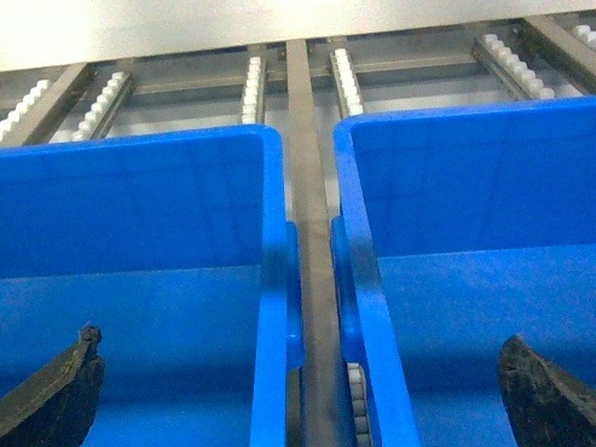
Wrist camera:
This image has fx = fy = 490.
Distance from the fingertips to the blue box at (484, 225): 42.5 centimetres.
